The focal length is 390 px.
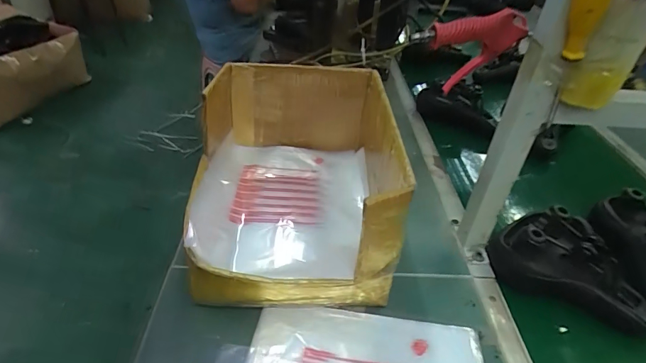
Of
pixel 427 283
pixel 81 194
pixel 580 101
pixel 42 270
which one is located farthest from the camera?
pixel 81 194

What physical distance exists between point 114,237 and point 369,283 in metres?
1.383

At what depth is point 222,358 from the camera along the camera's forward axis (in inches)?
21.15

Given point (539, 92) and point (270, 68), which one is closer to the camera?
point (539, 92)

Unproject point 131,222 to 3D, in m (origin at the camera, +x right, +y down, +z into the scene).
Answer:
(-0.790, 0.172, 1.629)

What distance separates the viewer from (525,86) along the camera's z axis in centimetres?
50.2

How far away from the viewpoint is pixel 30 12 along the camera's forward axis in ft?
6.849

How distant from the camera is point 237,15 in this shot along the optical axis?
1337 millimetres

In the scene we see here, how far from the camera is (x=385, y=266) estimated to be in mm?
534

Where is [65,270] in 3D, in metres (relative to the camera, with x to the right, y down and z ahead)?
(-0.970, 0.336, 1.487)

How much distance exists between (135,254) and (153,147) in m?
0.579

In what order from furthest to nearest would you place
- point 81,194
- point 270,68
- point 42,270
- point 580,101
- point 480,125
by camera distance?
point 81,194 → point 42,270 → point 480,125 → point 270,68 → point 580,101

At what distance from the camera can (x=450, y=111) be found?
103.9 centimetres

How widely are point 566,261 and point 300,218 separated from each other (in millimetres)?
452

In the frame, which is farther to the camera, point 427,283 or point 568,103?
point 427,283

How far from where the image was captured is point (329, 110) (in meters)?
0.834

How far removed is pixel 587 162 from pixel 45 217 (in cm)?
191.0

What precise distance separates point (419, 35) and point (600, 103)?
247 millimetres

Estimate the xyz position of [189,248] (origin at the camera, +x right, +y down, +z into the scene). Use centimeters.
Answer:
(-18.5, 9.3, 54.4)

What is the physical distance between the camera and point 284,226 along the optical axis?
69.6 centimetres

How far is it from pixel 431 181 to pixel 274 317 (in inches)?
17.63

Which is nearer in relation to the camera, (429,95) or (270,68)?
(270,68)

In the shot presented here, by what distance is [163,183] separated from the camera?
5.757 feet
